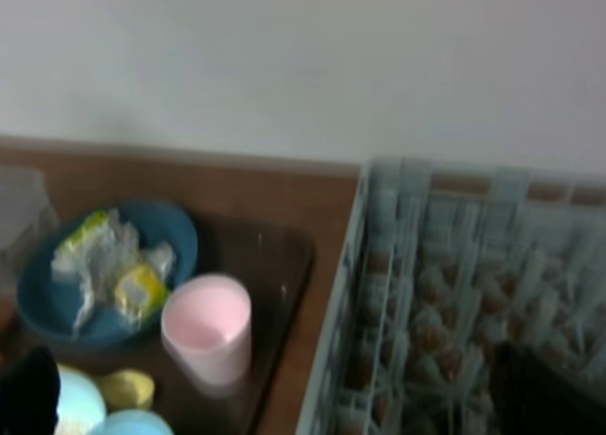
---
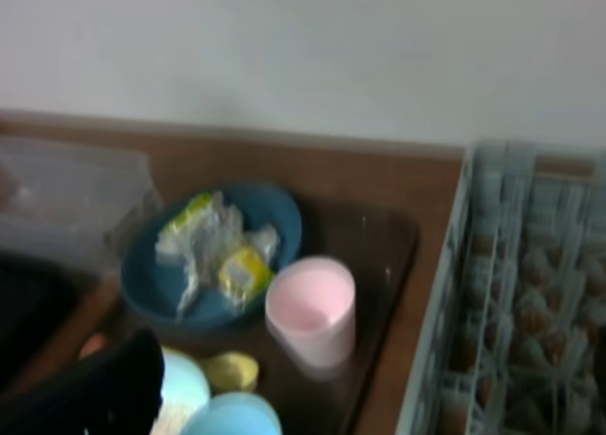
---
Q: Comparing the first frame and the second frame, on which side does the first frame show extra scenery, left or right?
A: right
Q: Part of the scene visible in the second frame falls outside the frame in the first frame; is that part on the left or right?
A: left
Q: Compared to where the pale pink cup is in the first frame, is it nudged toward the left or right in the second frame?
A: right
